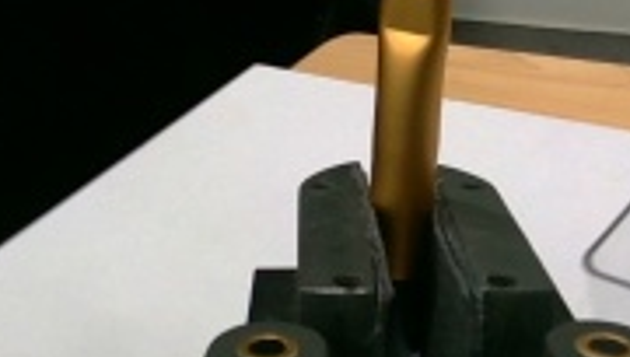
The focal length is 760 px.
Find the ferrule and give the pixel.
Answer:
(414,96)

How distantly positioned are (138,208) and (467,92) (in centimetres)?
23.6

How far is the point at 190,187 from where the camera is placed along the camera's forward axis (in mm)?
502

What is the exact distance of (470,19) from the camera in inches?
66.95

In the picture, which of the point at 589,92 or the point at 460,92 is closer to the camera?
the point at 589,92

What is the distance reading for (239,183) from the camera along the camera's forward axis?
48.8cm

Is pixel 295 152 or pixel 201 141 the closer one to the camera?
pixel 295 152

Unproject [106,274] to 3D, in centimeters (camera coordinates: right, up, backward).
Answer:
(-12.2, -5.7, -44.8)

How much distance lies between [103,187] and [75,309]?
5.05 inches

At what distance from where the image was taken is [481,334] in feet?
0.252

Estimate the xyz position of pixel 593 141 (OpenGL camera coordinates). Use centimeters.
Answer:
(15.0, 2.0, -40.8)

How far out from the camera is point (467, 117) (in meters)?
0.466

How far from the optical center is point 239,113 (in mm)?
569

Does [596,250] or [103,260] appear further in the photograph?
[103,260]

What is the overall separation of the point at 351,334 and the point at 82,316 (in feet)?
1.231

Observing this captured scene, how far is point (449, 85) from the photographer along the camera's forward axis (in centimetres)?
54.3

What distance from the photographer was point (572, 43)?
1561 mm

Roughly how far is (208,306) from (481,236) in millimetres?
324
